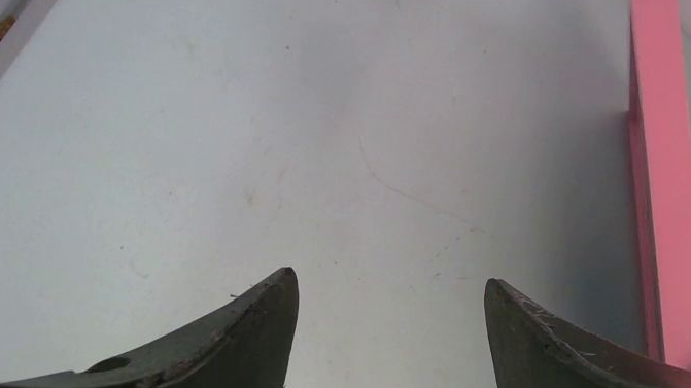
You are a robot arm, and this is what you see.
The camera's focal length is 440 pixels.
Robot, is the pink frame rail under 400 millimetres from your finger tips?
Yes.
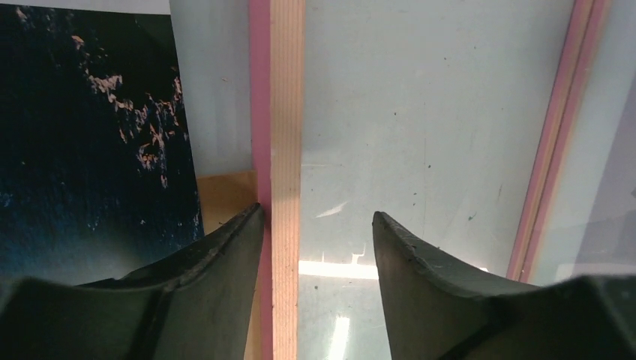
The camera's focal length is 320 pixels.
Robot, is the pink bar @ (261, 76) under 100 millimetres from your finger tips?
Yes.
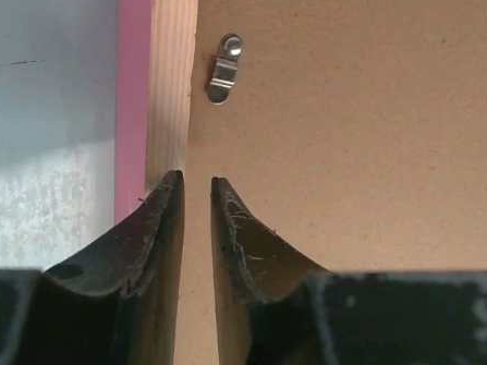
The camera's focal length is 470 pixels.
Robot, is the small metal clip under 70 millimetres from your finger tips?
Yes.
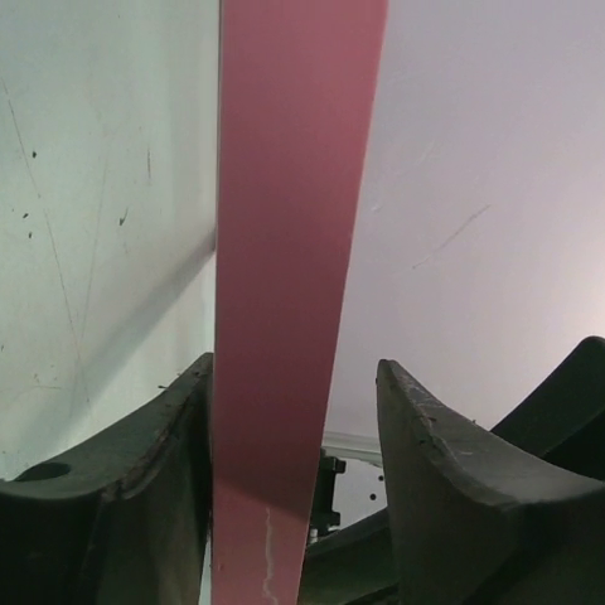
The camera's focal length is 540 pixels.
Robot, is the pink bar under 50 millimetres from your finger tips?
No.
